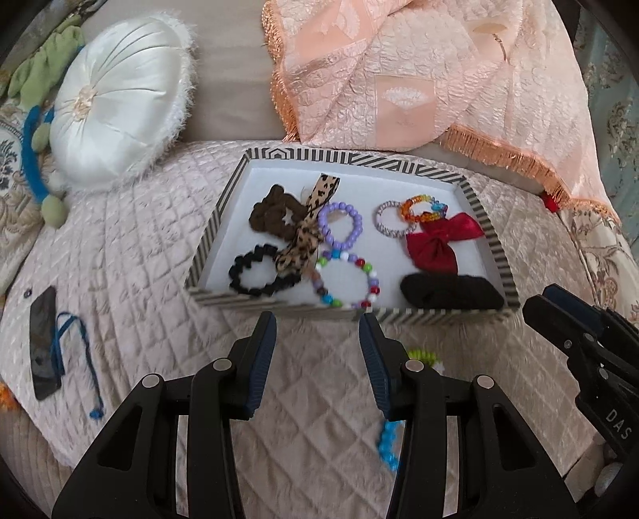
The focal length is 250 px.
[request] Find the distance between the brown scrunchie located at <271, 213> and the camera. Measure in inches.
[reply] 9.5
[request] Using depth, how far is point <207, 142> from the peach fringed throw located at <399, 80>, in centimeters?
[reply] 38.7
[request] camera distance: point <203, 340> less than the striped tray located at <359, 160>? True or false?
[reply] True.
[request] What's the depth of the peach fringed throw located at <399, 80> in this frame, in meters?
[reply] 0.302
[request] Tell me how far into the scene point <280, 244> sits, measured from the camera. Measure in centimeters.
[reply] 25.8
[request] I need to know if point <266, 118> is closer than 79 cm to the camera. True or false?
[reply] True.
